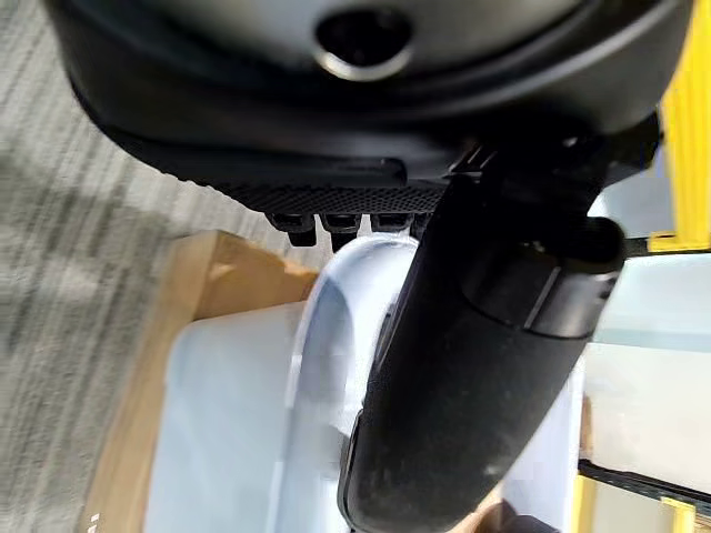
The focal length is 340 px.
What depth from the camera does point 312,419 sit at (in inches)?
5.96

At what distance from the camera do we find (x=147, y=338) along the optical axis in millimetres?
459

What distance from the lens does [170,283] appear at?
47.4 cm

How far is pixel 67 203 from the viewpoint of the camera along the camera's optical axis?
1.316 ft

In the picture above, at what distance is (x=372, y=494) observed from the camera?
0.081 metres

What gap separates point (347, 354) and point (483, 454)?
0.311 ft

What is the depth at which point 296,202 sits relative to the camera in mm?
86

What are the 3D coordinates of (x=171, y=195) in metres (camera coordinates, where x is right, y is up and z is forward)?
(-0.288, 0.120, 0.481)

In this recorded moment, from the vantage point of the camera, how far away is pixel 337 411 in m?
0.151

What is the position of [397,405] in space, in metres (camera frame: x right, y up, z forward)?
(0.005, -0.027, 0.072)

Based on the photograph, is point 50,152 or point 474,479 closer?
point 474,479

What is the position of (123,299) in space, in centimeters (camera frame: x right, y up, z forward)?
(-32.6, -2.5, 44.0)

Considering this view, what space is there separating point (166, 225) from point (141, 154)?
48.8cm

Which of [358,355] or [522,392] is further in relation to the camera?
[358,355]

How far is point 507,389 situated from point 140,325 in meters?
0.519

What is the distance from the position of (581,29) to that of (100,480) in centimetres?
58.6

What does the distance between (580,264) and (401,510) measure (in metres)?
0.068

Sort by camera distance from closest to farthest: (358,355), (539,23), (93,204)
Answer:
(539,23), (358,355), (93,204)

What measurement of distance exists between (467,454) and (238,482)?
0.567 ft

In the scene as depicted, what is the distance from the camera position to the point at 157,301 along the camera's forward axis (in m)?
0.468

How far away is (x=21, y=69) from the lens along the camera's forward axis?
0.368 metres

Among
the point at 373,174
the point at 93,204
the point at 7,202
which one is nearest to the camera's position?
the point at 373,174

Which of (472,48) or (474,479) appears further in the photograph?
(474,479)
